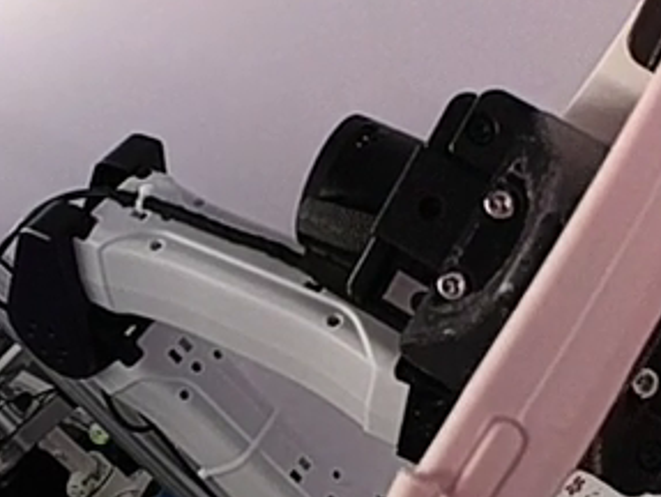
**whether the spot at x=141, y=401 is farther from the viewer than the spot at x=365, y=320
Format: JSON**
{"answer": true}

**whether the spot at x=14, y=484 is farther from the viewer than the spot at x=270, y=143
Format: JSON**
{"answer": true}

**whether the spot at x=438, y=353 is farther from the viewer than the spot at x=238, y=240
Format: JSON**
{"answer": false}

**Can you tell how far the spot at x=466, y=341 is from the camera? Measure in meters. Format: JSON**
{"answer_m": 0.169}

**How far is the spot at x=438, y=353 away from the spot at x=270, y=143? Measure in meters. Format: JSON**
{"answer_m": 0.484}

**Between the spot at x=365, y=320 and the spot at x=238, y=240, what's the distance? Measure in meters. Format: JSON**
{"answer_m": 0.078}

